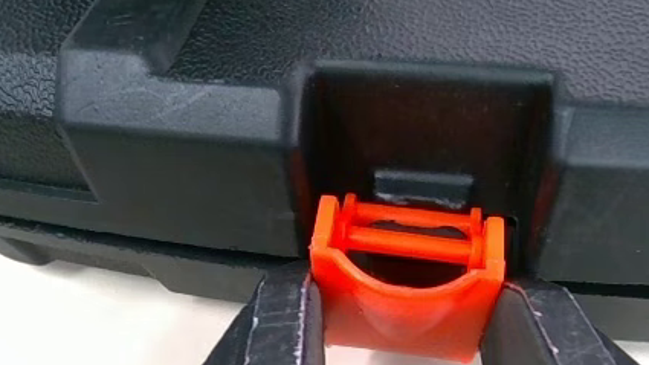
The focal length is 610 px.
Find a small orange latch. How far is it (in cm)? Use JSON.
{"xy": [371, 313], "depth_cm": 9.3}
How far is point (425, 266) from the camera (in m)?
0.096
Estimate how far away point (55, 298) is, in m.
0.148
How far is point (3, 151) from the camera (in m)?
0.101
